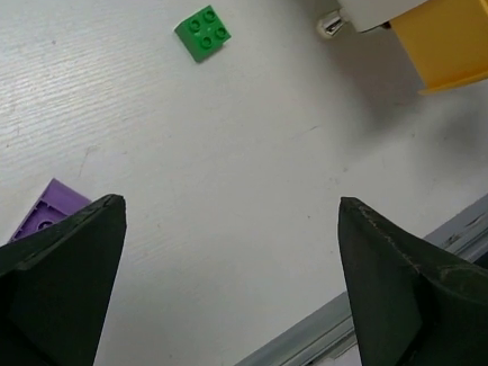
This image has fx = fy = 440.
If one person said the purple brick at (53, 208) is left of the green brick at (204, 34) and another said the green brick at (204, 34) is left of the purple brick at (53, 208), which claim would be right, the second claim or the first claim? the first claim
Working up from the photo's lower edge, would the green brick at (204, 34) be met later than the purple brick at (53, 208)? yes
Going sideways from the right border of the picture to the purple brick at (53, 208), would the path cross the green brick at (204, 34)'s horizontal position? yes
